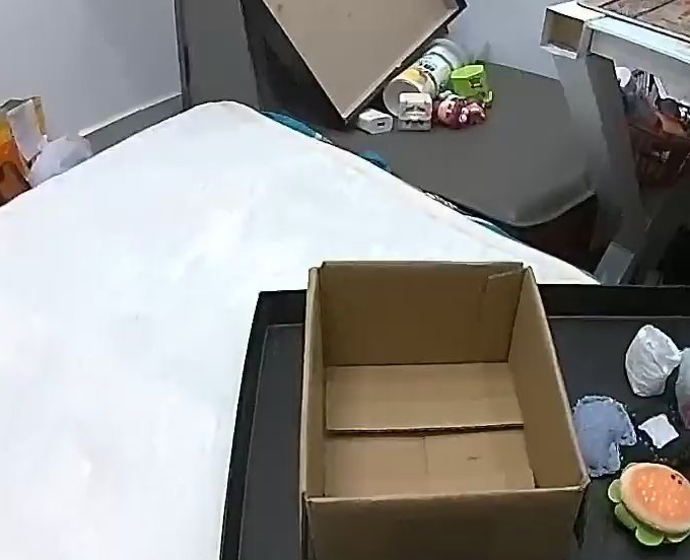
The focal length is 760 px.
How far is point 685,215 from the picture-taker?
40.75 inches

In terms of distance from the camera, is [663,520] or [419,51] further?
[419,51]

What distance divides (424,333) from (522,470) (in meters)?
0.123

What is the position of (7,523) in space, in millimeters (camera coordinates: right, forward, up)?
(-243, 471, -155)

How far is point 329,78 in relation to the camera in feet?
3.087

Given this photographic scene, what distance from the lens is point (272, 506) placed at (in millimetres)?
470

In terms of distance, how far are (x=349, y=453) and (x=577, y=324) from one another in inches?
9.01

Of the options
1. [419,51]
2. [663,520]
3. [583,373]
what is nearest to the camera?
[663,520]

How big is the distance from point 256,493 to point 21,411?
21.9 centimetres

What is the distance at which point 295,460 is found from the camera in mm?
501

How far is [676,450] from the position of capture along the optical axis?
18.63 inches

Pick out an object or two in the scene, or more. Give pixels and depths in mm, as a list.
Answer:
- burger plush [656,502]: 424 mm
- white wad [653,360]: 517 mm
- empty cardboard box [430,429]: 506 mm

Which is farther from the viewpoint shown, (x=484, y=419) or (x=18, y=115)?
(x=18, y=115)

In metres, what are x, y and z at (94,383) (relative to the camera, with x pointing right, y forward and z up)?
(-0.202, 0.578, -0.075)

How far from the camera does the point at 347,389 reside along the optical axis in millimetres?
540

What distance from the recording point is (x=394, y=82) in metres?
0.997

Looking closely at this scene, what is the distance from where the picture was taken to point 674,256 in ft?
3.286

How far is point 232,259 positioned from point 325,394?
216mm
